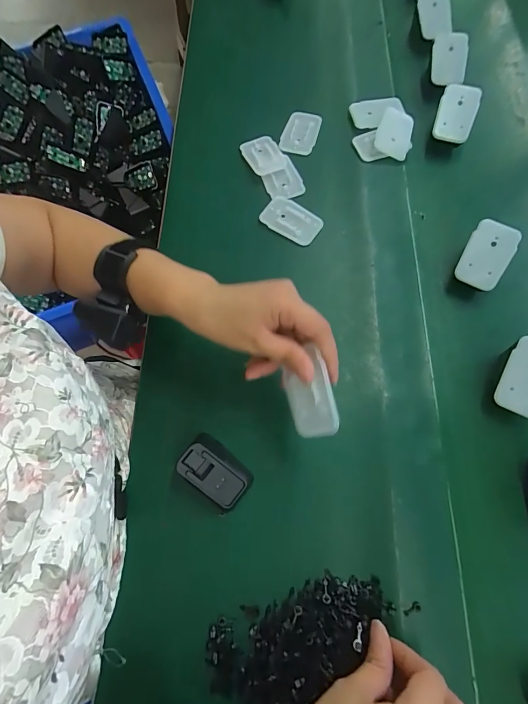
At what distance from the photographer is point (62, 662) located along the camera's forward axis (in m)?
0.17

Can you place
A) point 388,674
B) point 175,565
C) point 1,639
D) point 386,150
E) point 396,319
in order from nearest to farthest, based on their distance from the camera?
1. point 1,639
2. point 388,674
3. point 175,565
4. point 396,319
5. point 386,150

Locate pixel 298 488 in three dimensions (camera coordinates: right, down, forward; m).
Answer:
(0.034, 0.135, 0.339)

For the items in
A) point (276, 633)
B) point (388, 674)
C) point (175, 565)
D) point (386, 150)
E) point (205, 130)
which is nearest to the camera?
point (388, 674)

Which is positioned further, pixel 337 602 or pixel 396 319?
pixel 396 319

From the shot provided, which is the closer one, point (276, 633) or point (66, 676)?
point (66, 676)

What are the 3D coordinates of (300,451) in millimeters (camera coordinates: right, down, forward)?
(37, 102, 350)

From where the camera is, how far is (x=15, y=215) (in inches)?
11.71

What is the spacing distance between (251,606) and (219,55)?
3.155 ft

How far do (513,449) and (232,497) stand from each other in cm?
26.3

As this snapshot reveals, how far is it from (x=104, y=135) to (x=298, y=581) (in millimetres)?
717

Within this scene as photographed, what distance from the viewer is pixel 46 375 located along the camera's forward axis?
0.658 feet

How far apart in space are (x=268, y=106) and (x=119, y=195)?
18.84 inches

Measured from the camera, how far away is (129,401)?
1.178 ft

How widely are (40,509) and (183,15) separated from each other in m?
1.54

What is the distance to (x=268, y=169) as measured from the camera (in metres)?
0.42

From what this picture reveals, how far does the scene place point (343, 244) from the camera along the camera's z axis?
1.281 ft

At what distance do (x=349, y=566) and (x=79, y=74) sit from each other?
86.6 centimetres

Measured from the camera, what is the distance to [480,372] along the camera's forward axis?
1.136 ft

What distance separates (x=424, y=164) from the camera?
42.4 centimetres

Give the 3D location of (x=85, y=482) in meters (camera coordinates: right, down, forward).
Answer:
(-0.106, 0.077, 0.203)

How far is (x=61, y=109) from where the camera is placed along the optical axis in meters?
0.60

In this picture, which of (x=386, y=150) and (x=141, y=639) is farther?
(x=386, y=150)
